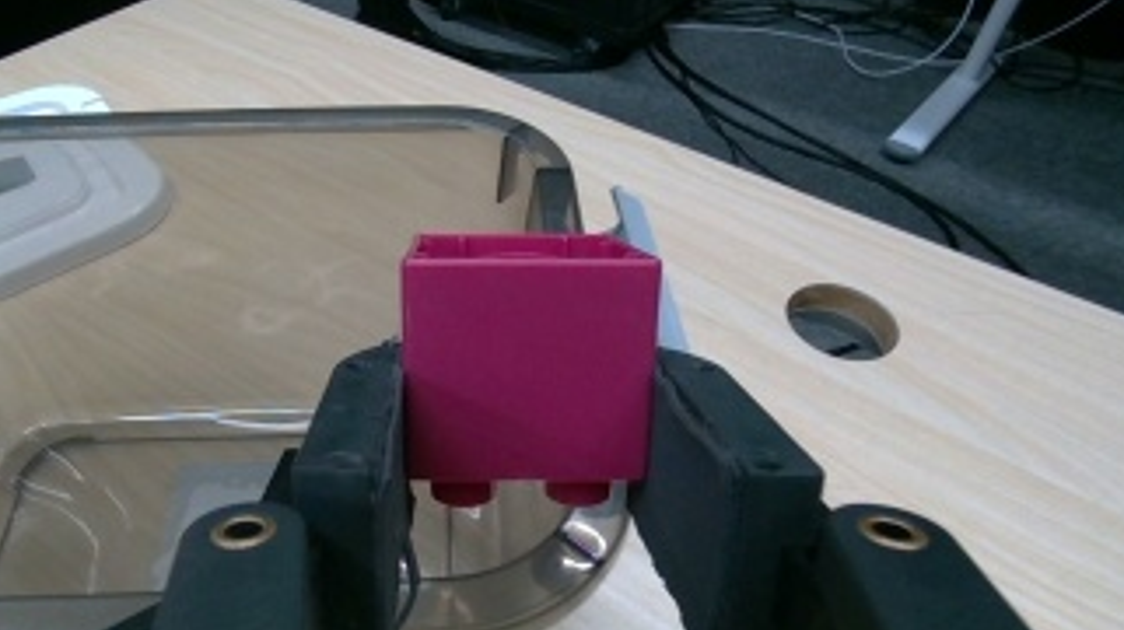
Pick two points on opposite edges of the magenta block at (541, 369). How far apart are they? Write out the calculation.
Physical size: about 3.0 cm
Edges: (404, 369), (649, 369)
Size in the image = 649 - 404 = 245 px
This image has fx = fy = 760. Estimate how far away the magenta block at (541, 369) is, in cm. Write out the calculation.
Depth = focal length * physical size / size in the image = 760 * 3.0 / 245 = 9.3 cm
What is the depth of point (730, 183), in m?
0.425
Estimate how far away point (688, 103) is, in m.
1.667
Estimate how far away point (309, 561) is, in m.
0.068
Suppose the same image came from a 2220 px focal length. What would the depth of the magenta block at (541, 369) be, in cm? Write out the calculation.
Depth = focal length * physical size / size in the image = 2220 * 3.0 / 245 = 27.2 cm
